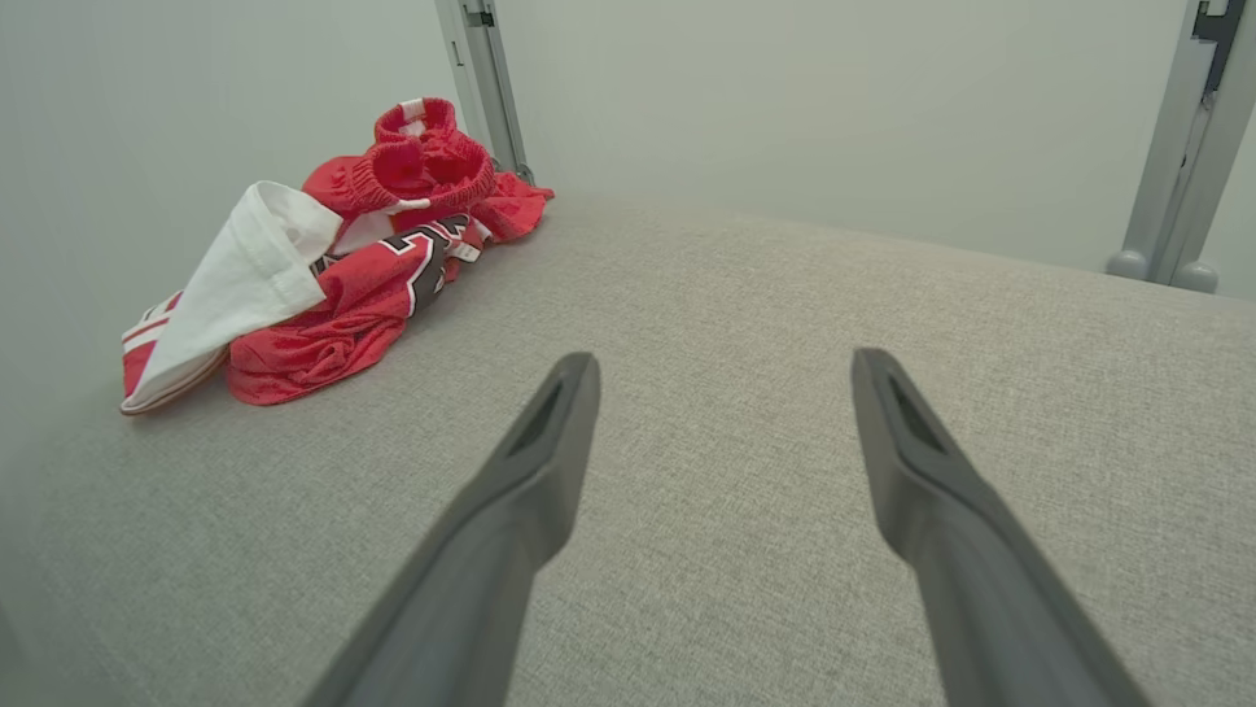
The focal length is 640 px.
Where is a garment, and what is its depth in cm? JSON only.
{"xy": [250, 289], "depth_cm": 35.0}
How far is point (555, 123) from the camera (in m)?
1.123
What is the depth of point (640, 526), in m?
0.264
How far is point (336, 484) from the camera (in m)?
0.306
